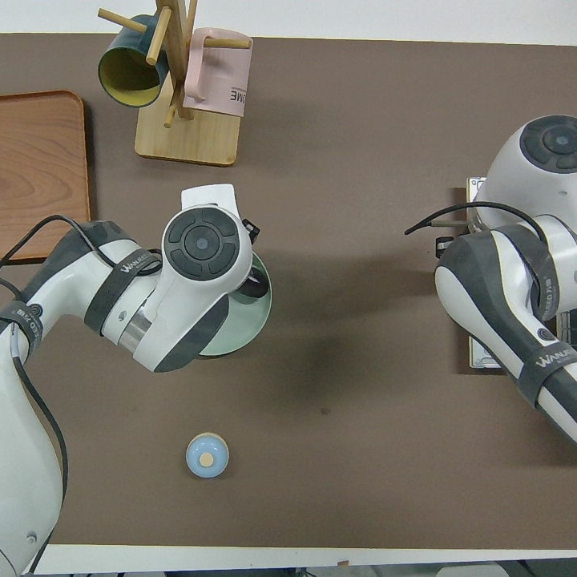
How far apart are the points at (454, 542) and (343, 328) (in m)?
0.36
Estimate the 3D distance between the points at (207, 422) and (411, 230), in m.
0.43
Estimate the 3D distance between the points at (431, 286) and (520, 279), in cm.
36.6
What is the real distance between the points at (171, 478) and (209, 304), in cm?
40.4
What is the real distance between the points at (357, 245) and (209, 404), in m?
0.34
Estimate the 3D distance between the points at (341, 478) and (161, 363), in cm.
43.3
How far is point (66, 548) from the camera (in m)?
0.82
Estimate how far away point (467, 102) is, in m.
0.88
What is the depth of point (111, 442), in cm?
83.7
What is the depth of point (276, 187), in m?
0.88
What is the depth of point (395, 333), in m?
0.84
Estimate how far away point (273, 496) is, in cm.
82.3
